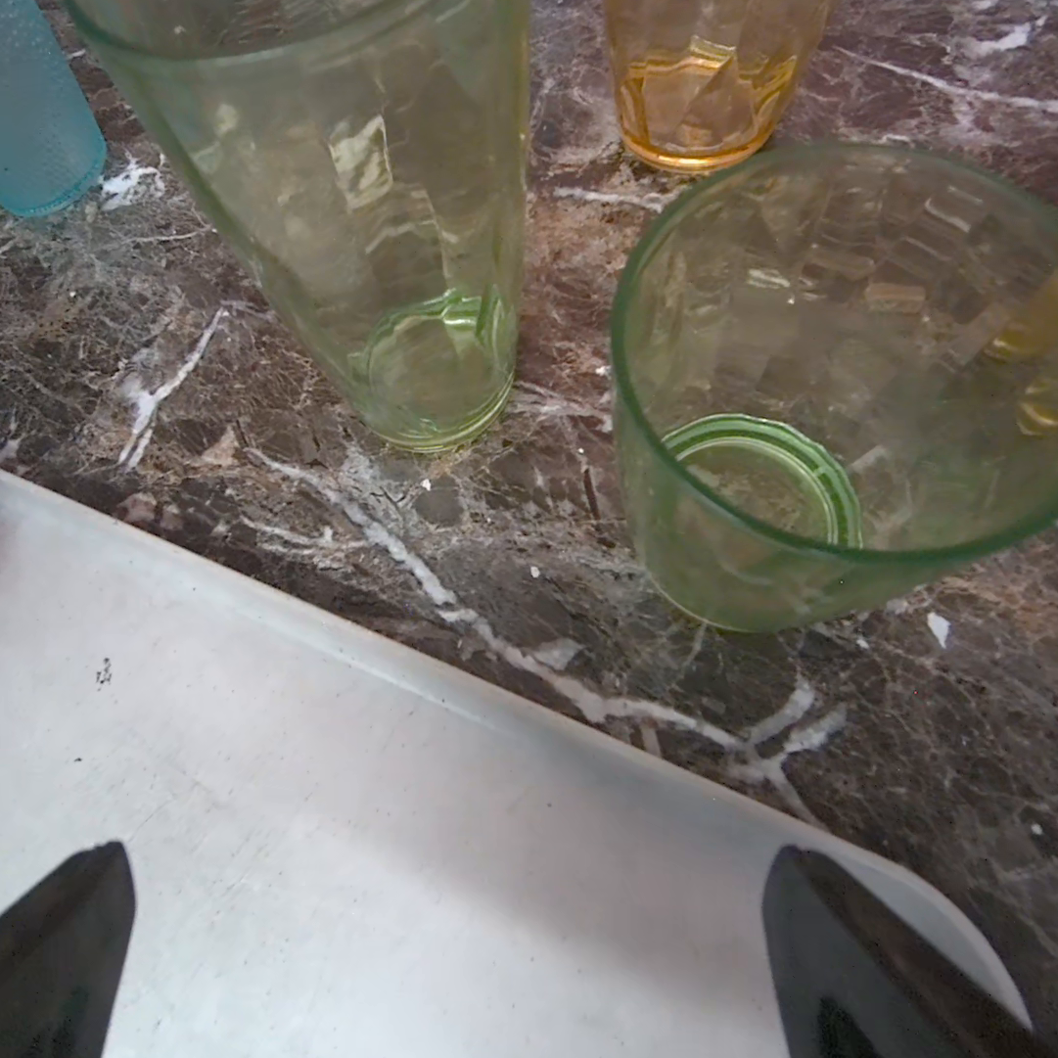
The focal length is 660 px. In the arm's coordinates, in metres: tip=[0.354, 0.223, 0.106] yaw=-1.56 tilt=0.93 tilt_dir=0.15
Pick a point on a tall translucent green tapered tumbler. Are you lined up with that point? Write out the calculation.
Tall translucent green tapered tumbler: at (309, 39)
Spot straight below the gripper: (503, 872)
Gap right in the picture ≈ -0.012 m
Gap up in the picture ≈ 0.105 m
Picture right, in the arm's axes = (cos(yaw), sin(yaw)) = (cos(-1.56), sin(-1.56)) = (0.011, -1.000)
Picture up, in the arm's axes = (-sin(yaw), cos(yaw)) = (1.000, 0.011)
Move = gap right × picture right + gap up × picture up = -0.012 × (0.011, -1.000) + 0.105 × (1.000, 0.011) = (0.105, 0.013) m
Goal = tip + move = (0.354, 0.223) + (0.105, 0.013) = (0.459, 0.236) m
Length of the move = √(0.105² + 0.013²) = 0.106 m
Lined up (within 0.02 m)? 0.106 ≥ 0.02, so no
